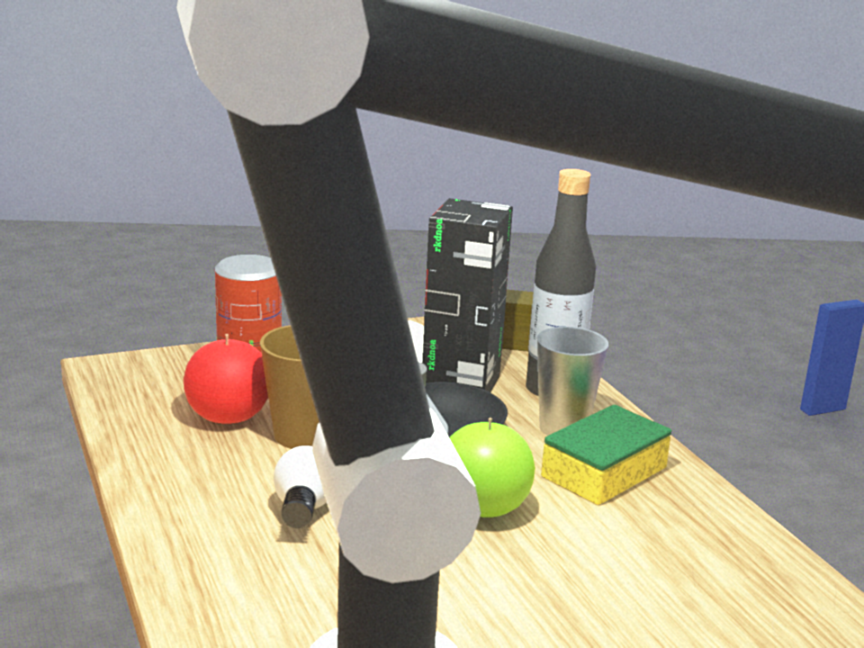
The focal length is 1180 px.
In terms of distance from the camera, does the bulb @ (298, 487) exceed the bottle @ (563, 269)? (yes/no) No
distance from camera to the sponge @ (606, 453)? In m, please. Looks like 1.027 m.
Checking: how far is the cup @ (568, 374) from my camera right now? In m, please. The depth is 1.095 m.
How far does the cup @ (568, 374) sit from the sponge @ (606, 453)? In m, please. ~0.097 m
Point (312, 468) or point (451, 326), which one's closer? Point (312, 468).
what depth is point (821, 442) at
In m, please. Around 2.492 m.
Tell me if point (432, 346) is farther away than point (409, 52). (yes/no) Yes
